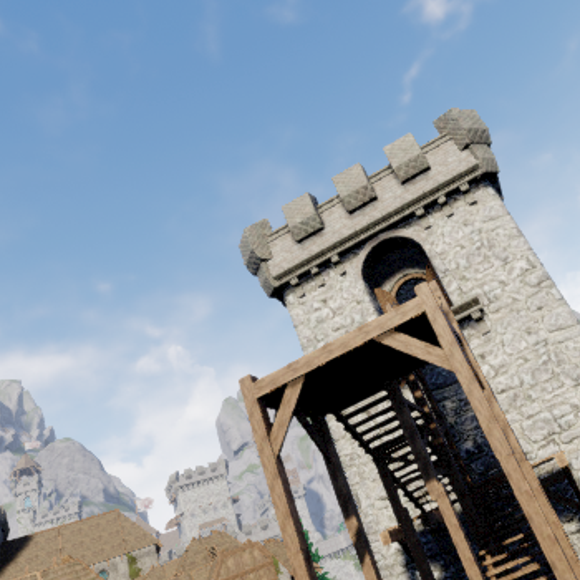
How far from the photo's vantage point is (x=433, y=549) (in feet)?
55.5

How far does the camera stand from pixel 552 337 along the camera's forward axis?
17361mm

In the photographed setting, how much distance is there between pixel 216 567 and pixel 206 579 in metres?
3.18

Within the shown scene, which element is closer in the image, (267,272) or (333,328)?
(333,328)

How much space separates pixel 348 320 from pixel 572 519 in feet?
33.8

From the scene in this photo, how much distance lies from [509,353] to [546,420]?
2.48m

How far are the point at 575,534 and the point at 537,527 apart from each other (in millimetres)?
10153

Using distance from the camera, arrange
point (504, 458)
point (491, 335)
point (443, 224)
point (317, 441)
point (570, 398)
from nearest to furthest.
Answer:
point (504, 458), point (317, 441), point (570, 398), point (491, 335), point (443, 224)

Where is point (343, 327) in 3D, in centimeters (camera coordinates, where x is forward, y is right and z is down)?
(2123, 230, 146)

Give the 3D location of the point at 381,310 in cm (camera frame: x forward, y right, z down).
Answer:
(2199, 399, 84)

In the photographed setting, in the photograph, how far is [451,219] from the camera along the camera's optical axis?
2048cm

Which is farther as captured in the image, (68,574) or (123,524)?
(123,524)

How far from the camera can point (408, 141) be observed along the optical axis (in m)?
21.4

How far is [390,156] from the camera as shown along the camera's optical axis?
21558 millimetres

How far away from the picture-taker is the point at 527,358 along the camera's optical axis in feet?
57.6

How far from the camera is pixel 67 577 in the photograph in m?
23.8

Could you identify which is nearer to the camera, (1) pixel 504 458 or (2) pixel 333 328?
(1) pixel 504 458

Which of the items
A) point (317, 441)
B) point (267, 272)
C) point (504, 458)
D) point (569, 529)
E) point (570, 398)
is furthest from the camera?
point (267, 272)

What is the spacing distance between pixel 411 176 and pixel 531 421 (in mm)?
10435

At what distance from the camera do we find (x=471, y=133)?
20.5 m

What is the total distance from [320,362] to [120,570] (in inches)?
2376

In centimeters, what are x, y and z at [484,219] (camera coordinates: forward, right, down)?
(1982, 769, -278)

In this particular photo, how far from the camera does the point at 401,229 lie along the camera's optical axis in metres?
21.3
